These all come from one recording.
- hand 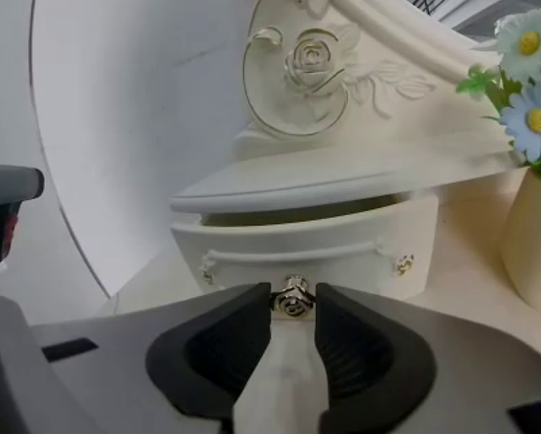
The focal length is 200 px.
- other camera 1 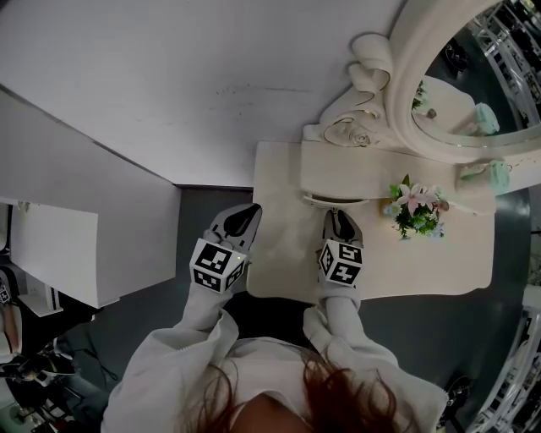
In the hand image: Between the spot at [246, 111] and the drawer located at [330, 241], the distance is 22.1 centimetres.
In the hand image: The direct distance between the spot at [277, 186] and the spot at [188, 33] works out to 29.4 centimetres.
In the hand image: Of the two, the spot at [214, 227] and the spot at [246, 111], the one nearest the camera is the spot at [214, 227].
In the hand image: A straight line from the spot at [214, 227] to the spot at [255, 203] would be 3.0 centimetres long.
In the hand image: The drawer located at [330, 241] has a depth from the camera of 10.8 centimetres.
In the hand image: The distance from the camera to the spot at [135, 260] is 46.8 centimetres.
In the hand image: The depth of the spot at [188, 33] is 22.1 centimetres.
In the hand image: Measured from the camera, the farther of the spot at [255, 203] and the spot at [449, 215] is the spot at [449, 215].
